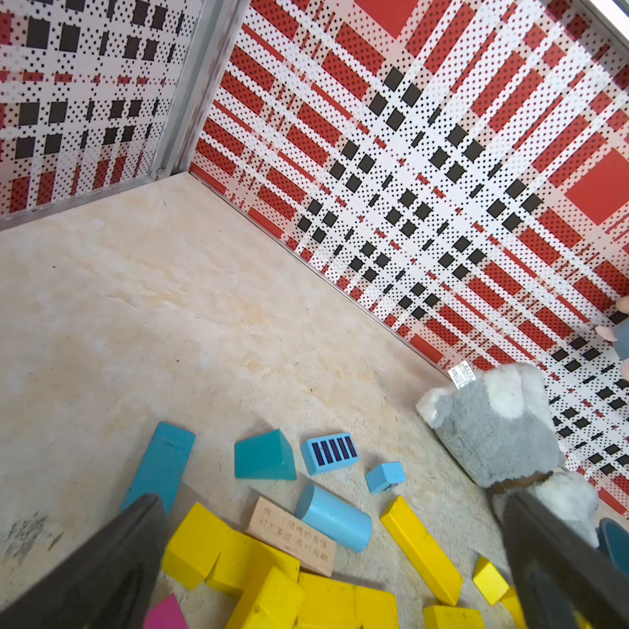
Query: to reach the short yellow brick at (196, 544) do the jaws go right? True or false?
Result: false
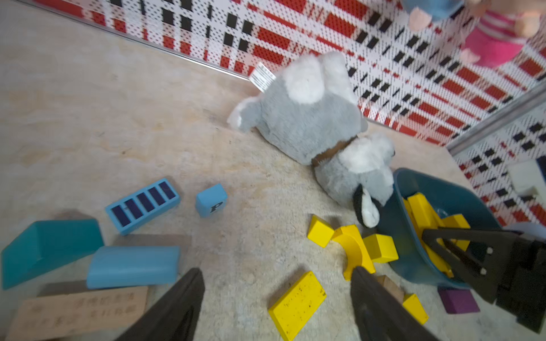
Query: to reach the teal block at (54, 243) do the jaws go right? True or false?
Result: false
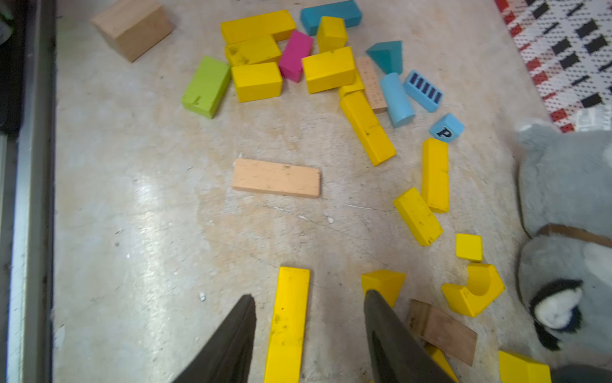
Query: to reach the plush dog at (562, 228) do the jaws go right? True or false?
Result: true
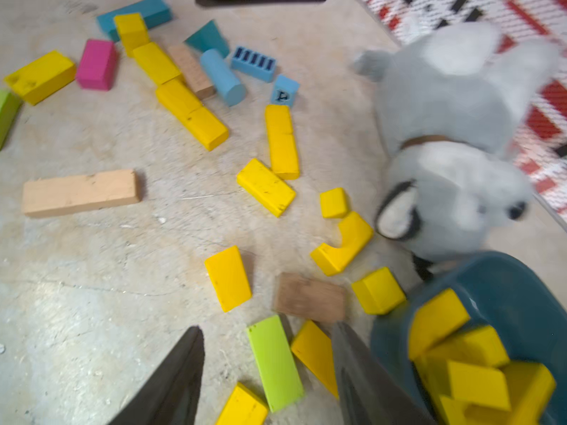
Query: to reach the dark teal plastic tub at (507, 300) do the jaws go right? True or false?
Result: true
